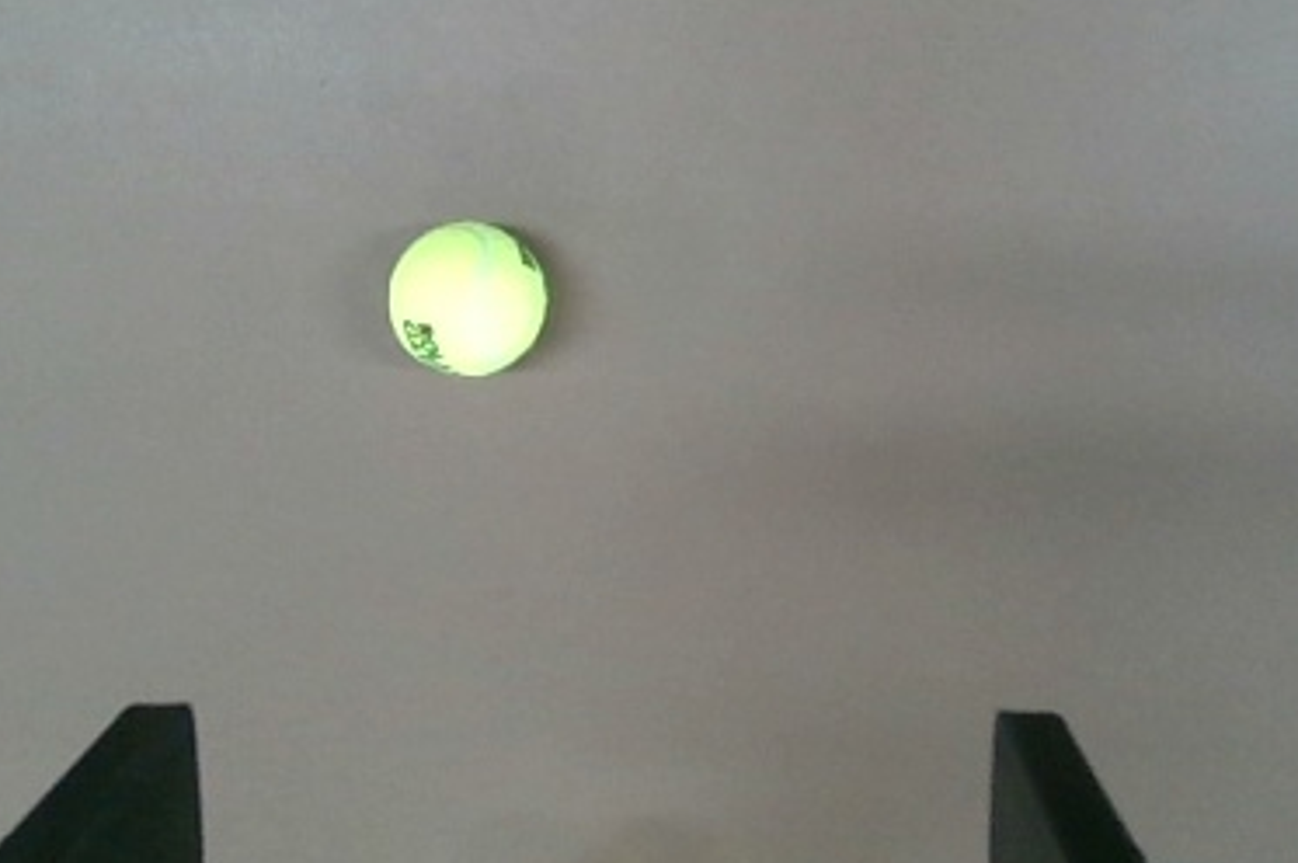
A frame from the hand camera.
Query: Camera-to-ball at x=464, y=283 range?
Result: 23 inches.
